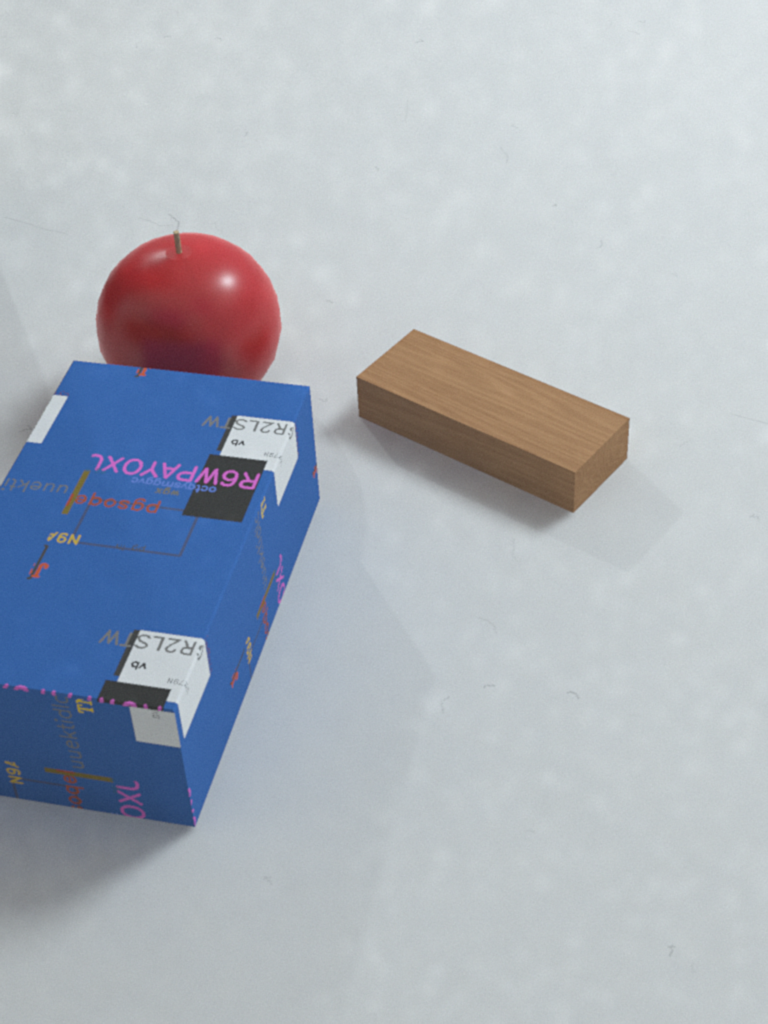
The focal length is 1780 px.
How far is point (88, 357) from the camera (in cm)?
82.6
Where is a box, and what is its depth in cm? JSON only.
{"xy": [144, 580], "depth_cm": 62.5}
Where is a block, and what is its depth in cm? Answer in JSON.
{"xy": [494, 419], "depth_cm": 74.4}
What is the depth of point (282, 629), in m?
0.690
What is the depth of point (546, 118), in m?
0.969
